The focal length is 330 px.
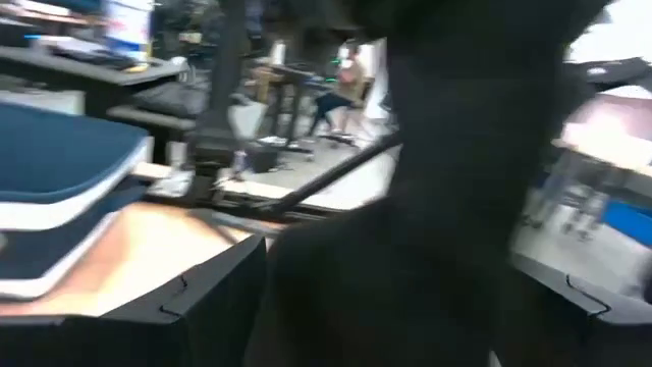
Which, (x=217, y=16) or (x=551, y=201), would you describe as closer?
(x=217, y=16)

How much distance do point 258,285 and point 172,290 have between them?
0.031 m

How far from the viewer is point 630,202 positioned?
3199mm

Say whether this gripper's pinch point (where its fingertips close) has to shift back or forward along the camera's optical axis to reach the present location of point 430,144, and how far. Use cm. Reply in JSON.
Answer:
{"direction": "back", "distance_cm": 3.6}

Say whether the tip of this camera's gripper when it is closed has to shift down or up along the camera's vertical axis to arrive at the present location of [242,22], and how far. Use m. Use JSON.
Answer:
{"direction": "up", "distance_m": 0.268}

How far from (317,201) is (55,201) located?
0.488m

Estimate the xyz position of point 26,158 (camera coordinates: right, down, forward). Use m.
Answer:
(-0.458, -0.043, 0.496)

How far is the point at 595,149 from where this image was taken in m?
3.386

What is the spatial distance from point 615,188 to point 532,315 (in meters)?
4.405

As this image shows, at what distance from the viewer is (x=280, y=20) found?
0.276 metres

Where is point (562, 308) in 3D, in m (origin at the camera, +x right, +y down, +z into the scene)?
(0.046, 0.024, 0.063)

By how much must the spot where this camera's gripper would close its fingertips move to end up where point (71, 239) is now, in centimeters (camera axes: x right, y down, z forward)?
(-28.8, 3.8, 24.3)

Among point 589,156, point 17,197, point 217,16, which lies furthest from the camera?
point 589,156

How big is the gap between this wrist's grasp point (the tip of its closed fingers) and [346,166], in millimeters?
506

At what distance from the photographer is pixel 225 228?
56.2 centimetres

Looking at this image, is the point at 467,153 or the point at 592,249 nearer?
the point at 467,153

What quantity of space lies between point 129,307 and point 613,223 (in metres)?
4.126

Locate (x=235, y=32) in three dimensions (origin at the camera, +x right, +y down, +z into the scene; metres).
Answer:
(-0.142, -0.236, 0.502)

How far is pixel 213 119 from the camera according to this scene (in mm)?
550

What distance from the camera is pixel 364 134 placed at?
5071mm

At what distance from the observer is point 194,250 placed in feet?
1.607

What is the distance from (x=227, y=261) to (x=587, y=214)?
4443 millimetres

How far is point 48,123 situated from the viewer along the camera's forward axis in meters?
0.491

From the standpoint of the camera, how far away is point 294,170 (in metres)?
3.414

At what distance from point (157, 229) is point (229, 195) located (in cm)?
15.9

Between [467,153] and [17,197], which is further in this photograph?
[17,197]

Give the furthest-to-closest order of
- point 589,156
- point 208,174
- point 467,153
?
1. point 589,156
2. point 208,174
3. point 467,153
